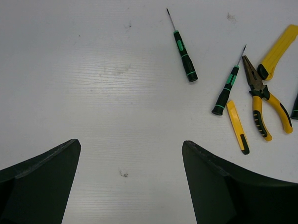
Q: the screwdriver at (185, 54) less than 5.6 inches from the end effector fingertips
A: No
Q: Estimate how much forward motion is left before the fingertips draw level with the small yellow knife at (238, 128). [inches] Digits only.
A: 5.2
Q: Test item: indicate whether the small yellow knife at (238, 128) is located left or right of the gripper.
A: right
